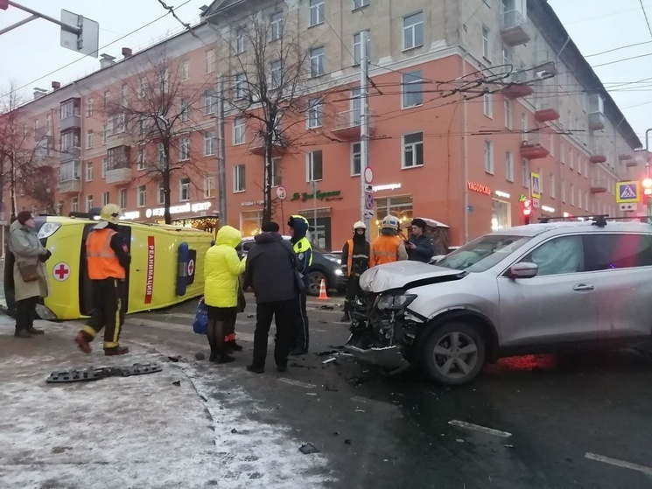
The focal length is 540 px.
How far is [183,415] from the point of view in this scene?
14.6 ft

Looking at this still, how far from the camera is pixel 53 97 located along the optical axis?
44.9 metres

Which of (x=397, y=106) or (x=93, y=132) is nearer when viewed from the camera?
(x=397, y=106)

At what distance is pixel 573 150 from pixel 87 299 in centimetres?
3690

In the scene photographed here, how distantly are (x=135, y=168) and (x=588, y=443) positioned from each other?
36955 mm

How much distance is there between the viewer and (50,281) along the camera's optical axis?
30.2 feet

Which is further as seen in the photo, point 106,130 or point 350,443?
point 106,130

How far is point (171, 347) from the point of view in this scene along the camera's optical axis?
7384 millimetres

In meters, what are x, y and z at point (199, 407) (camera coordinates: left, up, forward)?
(1.09, -1.40, 4.67)

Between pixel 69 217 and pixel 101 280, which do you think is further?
pixel 69 217

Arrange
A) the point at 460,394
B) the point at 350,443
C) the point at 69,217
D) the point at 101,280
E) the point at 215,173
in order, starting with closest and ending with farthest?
the point at 350,443, the point at 460,394, the point at 101,280, the point at 69,217, the point at 215,173

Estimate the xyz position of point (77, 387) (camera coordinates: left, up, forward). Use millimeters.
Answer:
(2359, -1362, 5166)

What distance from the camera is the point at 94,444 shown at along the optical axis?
3820mm

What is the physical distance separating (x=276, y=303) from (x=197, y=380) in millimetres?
1140

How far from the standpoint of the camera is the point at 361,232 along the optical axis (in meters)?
8.70

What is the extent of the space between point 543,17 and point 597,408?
3140 cm

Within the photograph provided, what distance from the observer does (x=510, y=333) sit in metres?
5.33

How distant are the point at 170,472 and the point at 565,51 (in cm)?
3824

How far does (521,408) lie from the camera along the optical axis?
15.5 ft

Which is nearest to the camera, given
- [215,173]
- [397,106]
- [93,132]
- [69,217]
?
[69,217]

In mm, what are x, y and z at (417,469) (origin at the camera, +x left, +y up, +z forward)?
(-598, -1464, 3541)

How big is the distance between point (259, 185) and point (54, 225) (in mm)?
19888

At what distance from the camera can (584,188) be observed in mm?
40922
